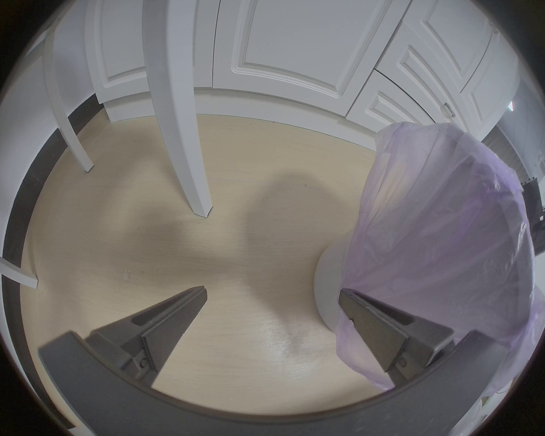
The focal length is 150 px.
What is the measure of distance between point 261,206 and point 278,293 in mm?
151

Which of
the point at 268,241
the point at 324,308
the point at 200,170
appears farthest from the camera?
the point at 268,241

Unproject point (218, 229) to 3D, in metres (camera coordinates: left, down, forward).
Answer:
(0.085, 0.017, 0.229)

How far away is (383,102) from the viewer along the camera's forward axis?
1.035 feet

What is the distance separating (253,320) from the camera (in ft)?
0.591

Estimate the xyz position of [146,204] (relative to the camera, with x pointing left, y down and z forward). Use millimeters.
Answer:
(225, -26, 215)

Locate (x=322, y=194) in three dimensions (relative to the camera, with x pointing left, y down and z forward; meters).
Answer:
(-0.112, -0.054, 0.317)

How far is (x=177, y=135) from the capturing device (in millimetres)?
102

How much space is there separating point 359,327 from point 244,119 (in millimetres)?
512

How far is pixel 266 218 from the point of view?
25.8 cm

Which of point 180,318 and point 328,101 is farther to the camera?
point 328,101

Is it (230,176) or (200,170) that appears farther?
(230,176)

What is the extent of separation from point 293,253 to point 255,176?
0.170 metres

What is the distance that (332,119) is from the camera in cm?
40.3

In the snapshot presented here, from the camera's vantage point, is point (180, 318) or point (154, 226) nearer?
point (180, 318)

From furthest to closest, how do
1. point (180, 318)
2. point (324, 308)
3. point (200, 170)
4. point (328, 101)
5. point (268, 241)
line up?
point (328, 101)
point (268, 241)
point (324, 308)
point (200, 170)
point (180, 318)

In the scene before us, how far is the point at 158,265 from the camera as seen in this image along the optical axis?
18.0cm

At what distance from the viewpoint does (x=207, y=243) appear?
0.702 feet

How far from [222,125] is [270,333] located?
0.482 m

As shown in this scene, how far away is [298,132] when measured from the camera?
422 millimetres

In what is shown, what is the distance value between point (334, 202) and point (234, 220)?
0.727ft

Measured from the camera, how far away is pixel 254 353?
0.518 feet

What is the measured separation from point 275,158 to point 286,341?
0.361m
